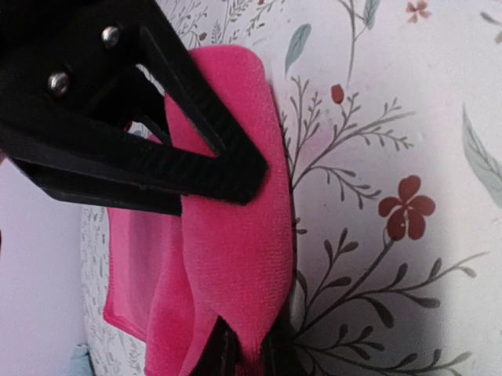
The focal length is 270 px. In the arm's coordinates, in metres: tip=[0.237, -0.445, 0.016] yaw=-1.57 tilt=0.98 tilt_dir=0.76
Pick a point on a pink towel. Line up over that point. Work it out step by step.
Pink towel: pixel (223, 256)
Spot straight below the gripper: (270, 313)
Gap right in the image ≈ 0.010 m, ignoring height (the point only appears left of the landing spot because of the viewpoint)
Gap up in the image ≈ 0.026 m
Image right, in the arm's axes = (cos(yaw), sin(yaw)) = (cos(-1.57), sin(-1.57)) = (0.001, -1.000)
Image up, in the arm's axes = (-sin(yaw), cos(yaw)) = (1.000, 0.001)
Move = gap right × image right + gap up × image up = 0.010 × (0.001, -1.000) + 0.026 × (1.000, 0.001) = (0.026, -0.010) m
New position = tip + move = (0.237, -0.445) + (0.026, -0.010) = (0.263, -0.455) m
Length of the move = √(0.026² + (-0.010)²) = 0.028 m
Lined up to begin with (within 0.02 m)? 0.028 ≥ 0.02, so no
